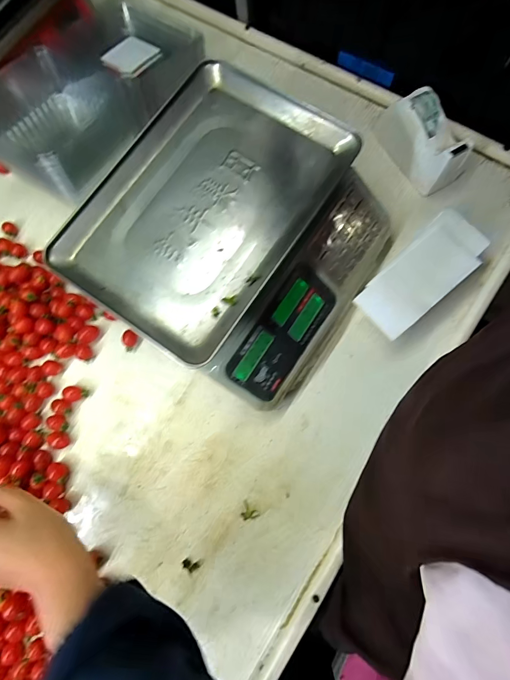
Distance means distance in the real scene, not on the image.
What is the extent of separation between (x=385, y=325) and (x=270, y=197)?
22.3 cm

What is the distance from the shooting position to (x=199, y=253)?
0.38 metres

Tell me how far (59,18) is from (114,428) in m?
0.69

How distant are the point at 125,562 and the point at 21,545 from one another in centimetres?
18.5

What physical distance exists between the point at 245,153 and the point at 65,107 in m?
0.35

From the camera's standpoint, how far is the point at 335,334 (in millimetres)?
467

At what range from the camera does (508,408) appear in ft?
0.66

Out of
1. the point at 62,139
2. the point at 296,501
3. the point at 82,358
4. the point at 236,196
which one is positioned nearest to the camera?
the point at 236,196

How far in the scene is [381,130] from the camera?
20.67 inches

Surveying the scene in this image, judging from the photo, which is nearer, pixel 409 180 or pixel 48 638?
pixel 48 638

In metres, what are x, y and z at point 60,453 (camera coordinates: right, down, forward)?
(-0.281, 0.165, 0.463)

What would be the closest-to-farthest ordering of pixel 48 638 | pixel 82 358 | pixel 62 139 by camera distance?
1. pixel 48 638
2. pixel 82 358
3. pixel 62 139

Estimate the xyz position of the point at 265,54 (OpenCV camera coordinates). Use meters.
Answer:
(0.019, -0.515, 0.577)

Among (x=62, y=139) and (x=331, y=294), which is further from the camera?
(x=62, y=139)

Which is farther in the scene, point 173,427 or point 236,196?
point 173,427

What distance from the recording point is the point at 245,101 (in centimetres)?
40.8

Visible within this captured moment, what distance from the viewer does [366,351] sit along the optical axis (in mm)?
470

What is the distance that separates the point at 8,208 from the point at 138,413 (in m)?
0.43

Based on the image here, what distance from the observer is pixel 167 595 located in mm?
416

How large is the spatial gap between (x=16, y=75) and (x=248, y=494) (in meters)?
0.73

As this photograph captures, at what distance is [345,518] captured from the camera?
16.41 inches

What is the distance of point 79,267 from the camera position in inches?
14.68

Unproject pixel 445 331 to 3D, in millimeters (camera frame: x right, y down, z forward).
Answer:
(276, -12, 464)
